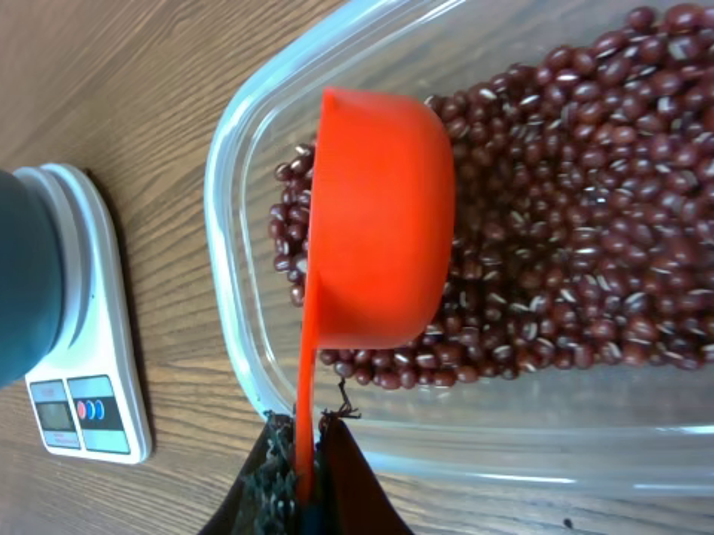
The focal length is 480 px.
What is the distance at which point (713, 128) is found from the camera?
0.377 ft

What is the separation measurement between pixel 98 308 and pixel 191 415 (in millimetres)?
94

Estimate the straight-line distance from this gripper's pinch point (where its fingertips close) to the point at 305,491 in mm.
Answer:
26

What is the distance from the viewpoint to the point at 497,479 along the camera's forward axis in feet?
0.60

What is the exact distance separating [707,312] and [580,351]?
0.03 metres

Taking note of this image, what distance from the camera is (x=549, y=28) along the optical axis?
0.16 metres

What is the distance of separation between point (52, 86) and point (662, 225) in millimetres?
437

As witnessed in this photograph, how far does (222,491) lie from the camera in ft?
0.90

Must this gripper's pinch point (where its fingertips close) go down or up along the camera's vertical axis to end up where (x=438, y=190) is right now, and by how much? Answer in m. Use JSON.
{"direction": "up", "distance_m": 0.050}

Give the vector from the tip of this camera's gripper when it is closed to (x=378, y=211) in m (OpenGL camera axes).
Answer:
(0.012, 0.046, -0.004)

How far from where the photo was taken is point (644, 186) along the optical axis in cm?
12.4

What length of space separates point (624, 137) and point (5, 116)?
528 mm

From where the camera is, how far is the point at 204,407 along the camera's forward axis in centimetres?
28.1

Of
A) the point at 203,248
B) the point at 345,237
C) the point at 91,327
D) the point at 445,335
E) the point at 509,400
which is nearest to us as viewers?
the point at 345,237

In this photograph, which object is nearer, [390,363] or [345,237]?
[345,237]

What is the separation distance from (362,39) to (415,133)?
0.119ft

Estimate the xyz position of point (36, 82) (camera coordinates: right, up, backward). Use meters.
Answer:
(-0.279, 0.161, -0.395)

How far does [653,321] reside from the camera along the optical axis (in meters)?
0.13

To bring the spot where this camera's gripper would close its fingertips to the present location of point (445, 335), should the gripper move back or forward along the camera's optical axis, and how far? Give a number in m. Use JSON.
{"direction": "forward", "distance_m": 0.057}

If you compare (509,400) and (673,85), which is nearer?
(673,85)

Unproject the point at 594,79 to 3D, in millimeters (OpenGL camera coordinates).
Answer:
(62, 49, -130)

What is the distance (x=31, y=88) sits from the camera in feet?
1.32

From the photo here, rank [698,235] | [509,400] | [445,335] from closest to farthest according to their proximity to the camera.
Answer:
[698,235], [445,335], [509,400]

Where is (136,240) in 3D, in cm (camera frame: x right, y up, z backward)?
(-14.9, 1.9, -31.4)

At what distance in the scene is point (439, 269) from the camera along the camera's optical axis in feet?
0.34

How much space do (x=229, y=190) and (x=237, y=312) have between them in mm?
39

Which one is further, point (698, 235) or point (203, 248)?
point (203, 248)
